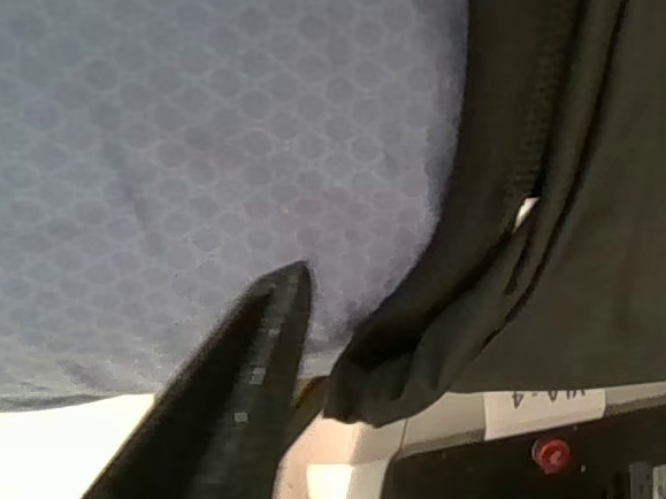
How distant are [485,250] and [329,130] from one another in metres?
0.048

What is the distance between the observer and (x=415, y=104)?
18.4 centimetres

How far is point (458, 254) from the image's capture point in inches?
7.49

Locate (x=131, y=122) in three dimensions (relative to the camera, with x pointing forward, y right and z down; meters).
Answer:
(0.179, -0.043, -0.028)

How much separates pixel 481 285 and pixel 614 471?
42.7 centimetres

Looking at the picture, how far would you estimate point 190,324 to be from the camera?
0.213 meters

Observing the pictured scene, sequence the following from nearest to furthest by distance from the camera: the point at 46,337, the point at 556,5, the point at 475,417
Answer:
the point at 556,5 < the point at 46,337 < the point at 475,417

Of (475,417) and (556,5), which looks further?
(475,417)

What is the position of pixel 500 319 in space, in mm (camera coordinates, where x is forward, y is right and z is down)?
(190, 44, 18)

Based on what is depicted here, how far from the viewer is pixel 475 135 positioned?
0.177 metres

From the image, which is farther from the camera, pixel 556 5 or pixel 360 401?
pixel 360 401

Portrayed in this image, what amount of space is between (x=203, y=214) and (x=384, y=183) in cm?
4.5

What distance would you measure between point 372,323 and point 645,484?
0.434 metres

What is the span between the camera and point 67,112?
0.578 feet

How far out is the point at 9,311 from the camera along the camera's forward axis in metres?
0.199

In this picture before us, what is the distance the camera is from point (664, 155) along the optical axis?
187 mm

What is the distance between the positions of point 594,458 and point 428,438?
5.32 inches

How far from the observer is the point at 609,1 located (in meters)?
0.156

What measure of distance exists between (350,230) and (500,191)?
1.67 inches

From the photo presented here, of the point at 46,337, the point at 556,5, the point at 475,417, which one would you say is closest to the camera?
the point at 556,5

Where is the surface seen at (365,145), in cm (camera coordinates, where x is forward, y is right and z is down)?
(18.7, 0.9, -2.5)

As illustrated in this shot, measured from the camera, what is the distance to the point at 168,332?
21.5 centimetres

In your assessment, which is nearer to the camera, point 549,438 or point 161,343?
point 161,343
